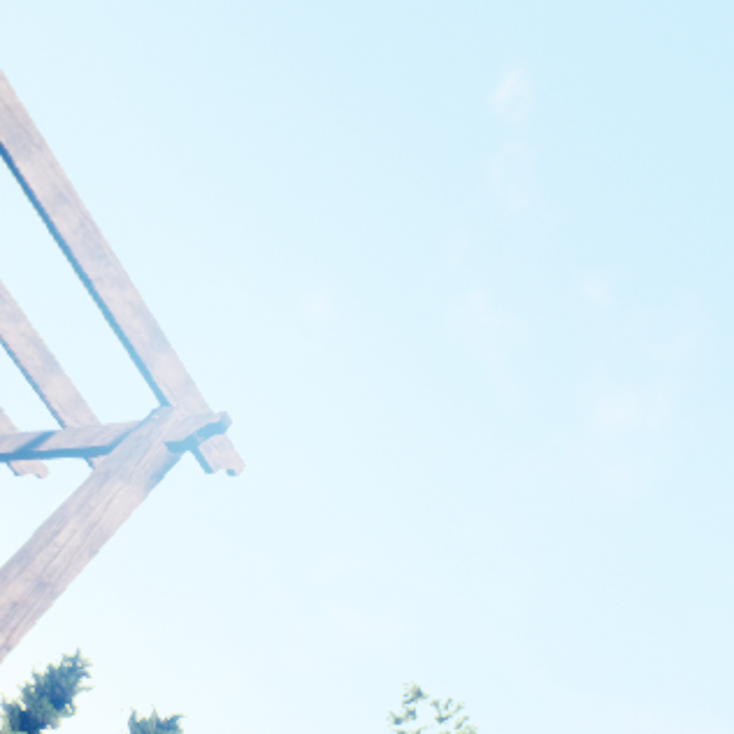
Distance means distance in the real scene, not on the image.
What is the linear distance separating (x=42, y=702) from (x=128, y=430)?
1663 inches

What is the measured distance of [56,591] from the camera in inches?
89.4

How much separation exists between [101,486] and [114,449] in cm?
26

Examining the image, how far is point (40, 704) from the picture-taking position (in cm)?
3678

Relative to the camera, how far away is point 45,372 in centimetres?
325

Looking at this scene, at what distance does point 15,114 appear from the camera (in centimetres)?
243

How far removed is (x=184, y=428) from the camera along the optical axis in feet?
9.00

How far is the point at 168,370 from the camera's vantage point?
2.86 m

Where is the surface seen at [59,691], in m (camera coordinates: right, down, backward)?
(-17.31, 18.30, -37.90)

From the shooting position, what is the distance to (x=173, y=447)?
2716mm

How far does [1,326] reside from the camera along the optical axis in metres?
3.09

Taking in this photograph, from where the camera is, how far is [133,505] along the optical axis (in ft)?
8.46

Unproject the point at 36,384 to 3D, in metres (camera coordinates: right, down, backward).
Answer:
(-1.54, 0.08, -3.21)

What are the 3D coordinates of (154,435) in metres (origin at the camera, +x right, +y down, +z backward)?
(-0.81, 0.26, -2.70)
